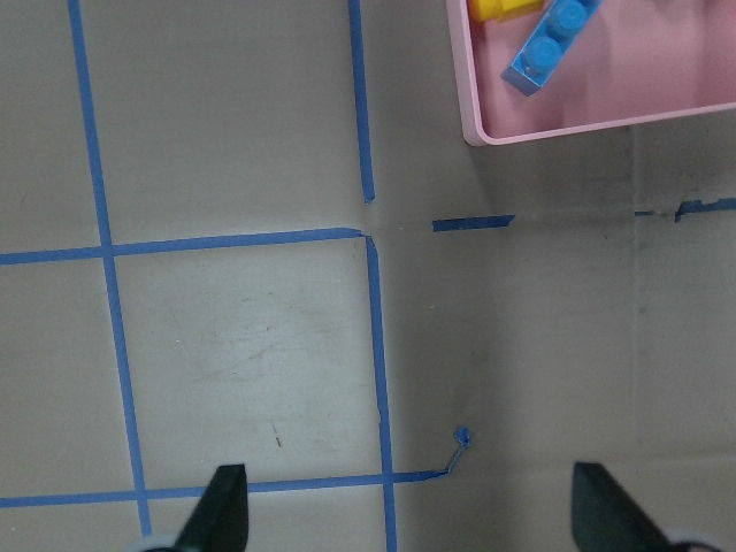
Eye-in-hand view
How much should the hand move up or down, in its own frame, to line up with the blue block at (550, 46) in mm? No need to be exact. Should be 203 mm up.
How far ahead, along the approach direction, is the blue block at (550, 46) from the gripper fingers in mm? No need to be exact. That'd be 266 mm.
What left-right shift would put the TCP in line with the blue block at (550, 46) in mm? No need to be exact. 120 mm right, roughly.
